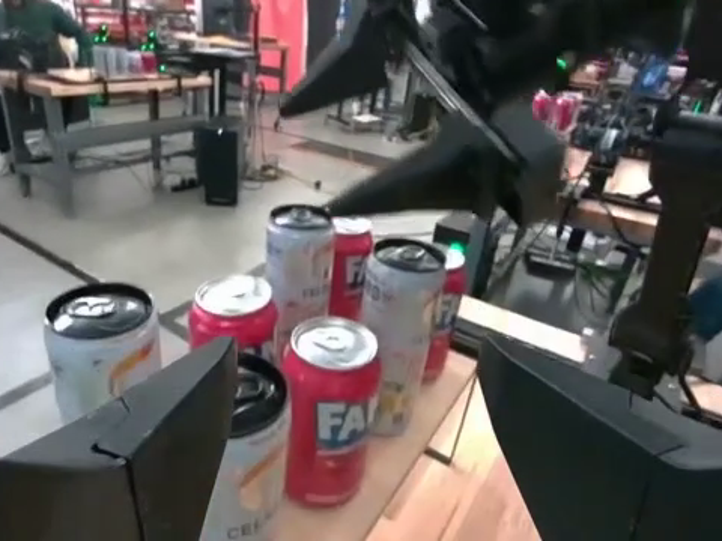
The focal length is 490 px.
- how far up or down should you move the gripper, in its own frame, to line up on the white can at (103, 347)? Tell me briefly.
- You'd move 6.1 centimeters down.
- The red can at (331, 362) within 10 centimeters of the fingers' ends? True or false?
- false
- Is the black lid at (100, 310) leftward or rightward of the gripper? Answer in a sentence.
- From the hand's current position, the black lid at (100, 310) is to the left.
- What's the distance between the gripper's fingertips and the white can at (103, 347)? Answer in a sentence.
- The distance from the fingertips to the white can at (103, 347) is 17.6 centimeters.
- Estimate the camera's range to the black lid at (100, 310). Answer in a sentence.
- From where the picture was taken, the black lid at (100, 310) is about 25.8 centimeters away.
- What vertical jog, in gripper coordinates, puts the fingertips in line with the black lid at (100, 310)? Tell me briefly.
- Go 5.0 centimeters down.
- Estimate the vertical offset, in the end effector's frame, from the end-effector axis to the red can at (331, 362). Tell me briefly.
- The gripper should go 9.2 centimeters down.
